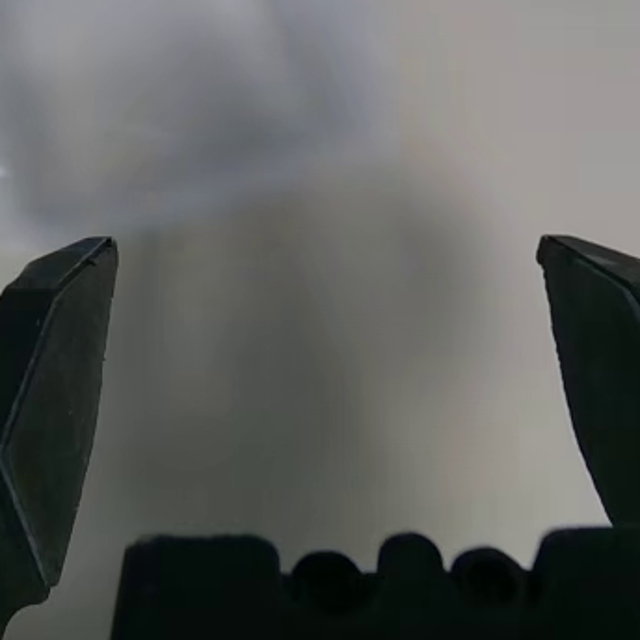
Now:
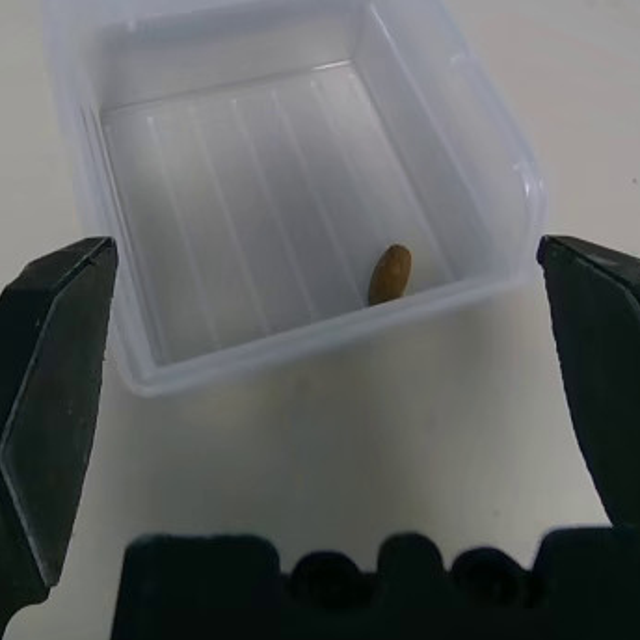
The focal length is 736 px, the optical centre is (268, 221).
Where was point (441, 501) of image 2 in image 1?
[356, 343]
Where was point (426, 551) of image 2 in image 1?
on the gripper
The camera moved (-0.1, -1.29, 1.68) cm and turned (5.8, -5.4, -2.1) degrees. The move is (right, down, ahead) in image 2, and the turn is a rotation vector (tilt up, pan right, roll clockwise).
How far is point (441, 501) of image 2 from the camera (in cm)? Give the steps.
In image 1: (356, 343)
Lens distortion: small
Without the rotation = (356, 343) rotated by (-5.8, 5.4, 2.1) degrees = (424, 428)
Parallax in y = 428 − 501 = -73 px
Pixels from centre = 428 − 221 = 207 px
Depth = (focal length × move down − pixels from centre × move ahead) ÷ parallax = (736 × (-1.29) − 207 × 1.68) ÷ (-73) = (-949.44 − 347.76) ÷ (-73) = -1297.2 ÷ (-73) = 17.8 cm
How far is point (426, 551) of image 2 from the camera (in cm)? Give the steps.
In image 1: it moves with the camera, so can't triangulate
Estimated depth ≈ 6.0 cm
